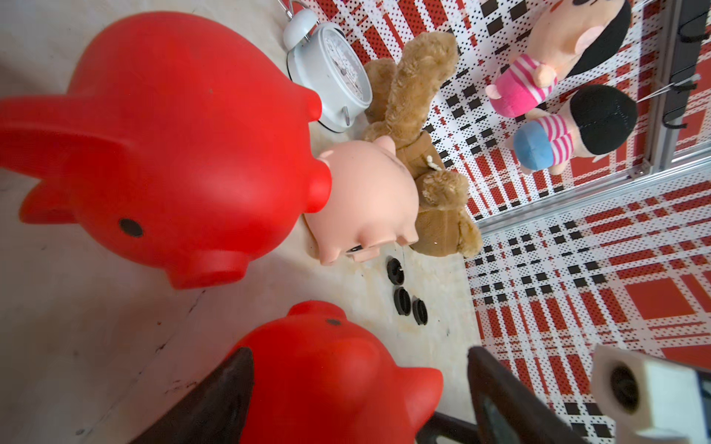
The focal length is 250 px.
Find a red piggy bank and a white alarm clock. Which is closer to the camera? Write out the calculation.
Red piggy bank: pixel (169, 156), depth: about 8.2 cm
White alarm clock: pixel (324, 65), depth: about 28.9 cm
Comparison: 8.2 < 28.9
Closer: red piggy bank
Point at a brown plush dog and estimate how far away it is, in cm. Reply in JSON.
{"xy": [406, 84], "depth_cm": 30.3}
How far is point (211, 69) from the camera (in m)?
0.096
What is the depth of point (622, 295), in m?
0.534
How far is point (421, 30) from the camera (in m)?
0.427
